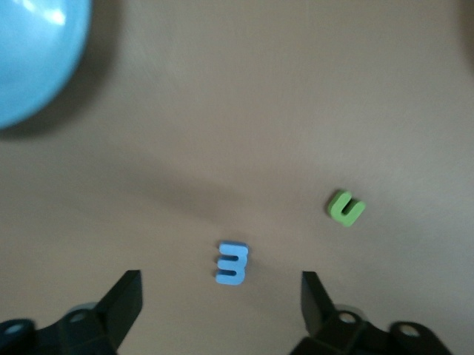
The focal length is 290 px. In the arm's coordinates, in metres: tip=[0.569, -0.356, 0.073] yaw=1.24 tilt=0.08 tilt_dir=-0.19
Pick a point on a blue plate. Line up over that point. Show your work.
Blue plate: at (43, 32)
Spot straight below the gripper: (226, 238)
Error right in the image ≈ -0.125 m
Error up in the image ≈ 0.160 m
Image right, in the arm's axes = (cos(yaw), sin(yaw)) = (cos(1.24), sin(1.24)) = (0.325, 0.946)
Image up, in the arm's axes = (-sin(yaw), cos(yaw)) = (-0.946, 0.325)
Move = error right × image right + error up × image up = -0.125 × (0.325, 0.946) + 0.160 × (-0.946, 0.325) = (-0.192, -0.066) m
New position = tip + move = (0.569, -0.356) + (-0.192, -0.066) = (0.377, -0.422) m
Distance to move = √((-0.192)² + (-0.066)²) = 0.203 m
Lined up already (within 0.02 m)? 0.203 ≥ 0.02, so no
